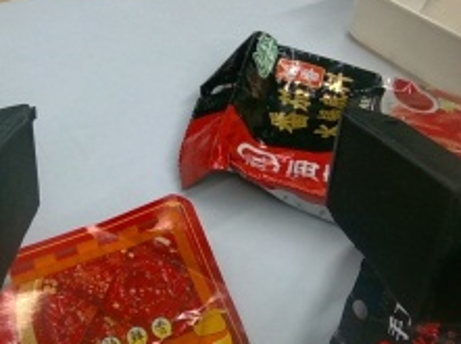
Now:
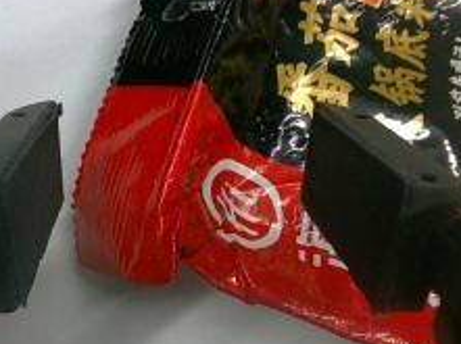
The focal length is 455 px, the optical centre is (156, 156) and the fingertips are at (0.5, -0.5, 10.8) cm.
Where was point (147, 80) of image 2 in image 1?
[206, 114]
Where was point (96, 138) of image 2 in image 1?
[187, 138]
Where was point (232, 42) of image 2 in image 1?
[244, 97]
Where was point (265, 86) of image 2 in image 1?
[264, 120]
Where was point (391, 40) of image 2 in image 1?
[327, 100]
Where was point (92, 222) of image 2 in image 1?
[189, 162]
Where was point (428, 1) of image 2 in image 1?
[344, 83]
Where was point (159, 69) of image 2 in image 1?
[211, 110]
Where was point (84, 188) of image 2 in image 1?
[184, 152]
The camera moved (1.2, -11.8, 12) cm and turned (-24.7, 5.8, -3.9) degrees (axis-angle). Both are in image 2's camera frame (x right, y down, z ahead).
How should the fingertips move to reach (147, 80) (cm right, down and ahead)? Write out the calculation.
In image 1: (206, 114)
Lens distortion: small
Without the rotation = (206, 114) rotated by (24.7, -5.8, 3.9) degrees = (173, -103)
Disparity in y = -103 - 80 = -183 px
Pixels from centre = -103 - 156 = -259 px
Depth = (focal length × move down - pixels from centre × move ahead) / disparity = (455 × (-11.8) - (-259) × 12) / (-183) = (-5369 - (-3108)) / (-183) = -2261 / (-183) = 12.4 cm
Right of the camera = (x - centre x) × depth / focal length = (147 - 156) × 12.4 / 455 = -0.2 cm
Down from the camera = (y - centre y) × depth / focal length = (80 - 156) × 12.4 / 455 = -2.1 cm
From the fingertips = (right, down, depth) - fingertips = (-0.2, -2.1, 12.4) - (0.5, -0.5, 10.8) = (-0.7, -1.6, 1.6) cm
Between the fingers? no
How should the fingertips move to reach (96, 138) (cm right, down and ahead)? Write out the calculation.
In image 1: (187, 138)
Lens distortion: small
Without the rotation = (187, 138) rotated by (24.7, -5.8, 3.9) degrees = (150, -74)
Disparity in y = -74 - 138 = -212 px
Pixels from centre = -74 - 156 = -230 px
Depth = (focal length × move down - pixels from centre × move ahead) / disparity = (455 × (-11.8) - (-230) × 12) / (-212) = (-5369 - (-2760)) / (-212) = -2609 / (-212) = 12.3 cm
Right of the camera = (x - centre x) × depth / focal length = (96 - 156) × 12.3 / 455 = -1.6 cm
Down from the camera = (y - centre y) × depth / focal length = (138 - 156) × 12.3 / 455 = -0.5 cm
From the fingertips = (right, down, depth) - fingertips = (-1.6, -0.5, 12.3) - (0.5, -0.5, 10.8) = (-2.1, 0.0, 1.5) cm
Between the fingers? maybe
